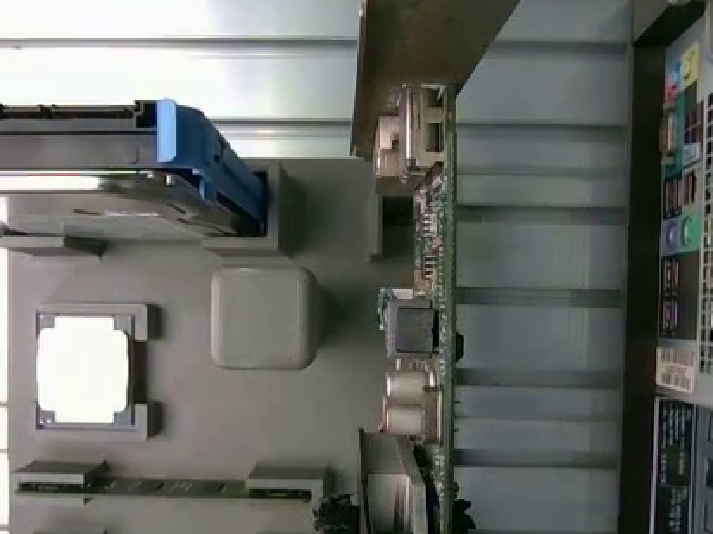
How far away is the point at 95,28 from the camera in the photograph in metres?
0.349

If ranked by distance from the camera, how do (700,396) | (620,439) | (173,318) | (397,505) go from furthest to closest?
(173,318), (620,439), (700,396), (397,505)

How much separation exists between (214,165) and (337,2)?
0.173 m

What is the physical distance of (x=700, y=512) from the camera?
0.300 metres

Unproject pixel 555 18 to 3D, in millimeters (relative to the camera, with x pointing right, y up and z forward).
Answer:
(95, 118, 336)

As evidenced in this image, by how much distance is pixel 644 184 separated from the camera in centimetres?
31.4

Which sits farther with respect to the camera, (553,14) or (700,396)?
(553,14)

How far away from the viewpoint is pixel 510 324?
1.080 ft

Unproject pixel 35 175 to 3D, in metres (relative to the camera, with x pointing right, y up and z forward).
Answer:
(-0.087, 0.024, 0.185)

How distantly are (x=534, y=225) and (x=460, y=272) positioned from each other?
0.137 feet

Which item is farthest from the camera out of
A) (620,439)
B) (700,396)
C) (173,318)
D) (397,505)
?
(173,318)

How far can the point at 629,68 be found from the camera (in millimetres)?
323

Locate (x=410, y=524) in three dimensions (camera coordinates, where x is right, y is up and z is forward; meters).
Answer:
(0.010, -0.047, 0.120)

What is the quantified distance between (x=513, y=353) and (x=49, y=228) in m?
0.216

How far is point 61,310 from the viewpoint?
0.319m

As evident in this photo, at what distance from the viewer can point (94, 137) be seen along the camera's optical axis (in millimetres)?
184

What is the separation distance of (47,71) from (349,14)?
154 millimetres

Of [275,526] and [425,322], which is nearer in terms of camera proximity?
[425,322]

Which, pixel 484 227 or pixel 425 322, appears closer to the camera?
pixel 425 322

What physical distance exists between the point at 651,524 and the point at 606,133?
186 millimetres

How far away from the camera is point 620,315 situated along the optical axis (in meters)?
0.326

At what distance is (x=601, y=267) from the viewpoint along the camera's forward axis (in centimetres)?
32.8

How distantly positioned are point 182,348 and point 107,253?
2.31 inches
